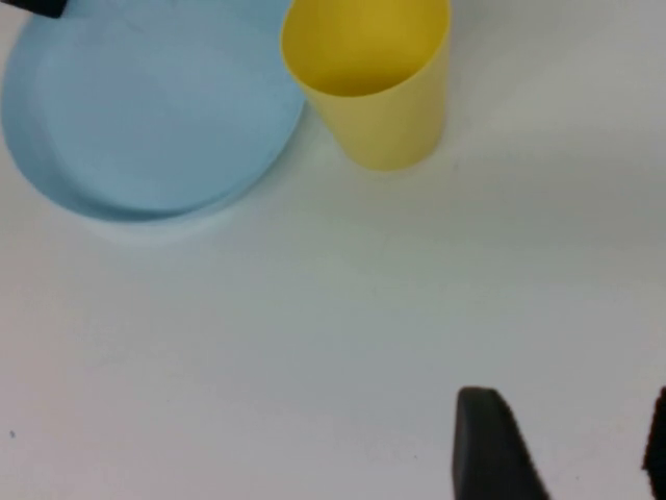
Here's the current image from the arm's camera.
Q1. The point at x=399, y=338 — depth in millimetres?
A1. 328

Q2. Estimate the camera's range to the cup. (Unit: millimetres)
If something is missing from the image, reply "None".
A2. 364

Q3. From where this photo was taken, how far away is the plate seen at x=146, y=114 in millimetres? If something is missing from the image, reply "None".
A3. 410

